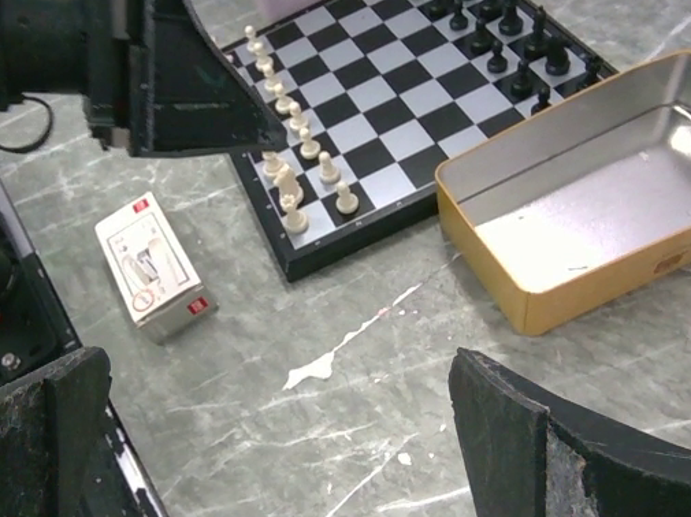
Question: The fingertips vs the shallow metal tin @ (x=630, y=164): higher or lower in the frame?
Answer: lower

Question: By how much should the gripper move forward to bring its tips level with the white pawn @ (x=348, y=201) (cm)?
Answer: 23.7 centimeters

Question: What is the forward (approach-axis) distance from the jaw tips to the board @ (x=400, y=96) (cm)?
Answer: 34.0 centimeters

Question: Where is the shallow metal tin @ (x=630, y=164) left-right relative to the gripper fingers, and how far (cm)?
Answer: right by 22.8 centimeters

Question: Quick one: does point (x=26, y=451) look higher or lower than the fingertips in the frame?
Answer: lower

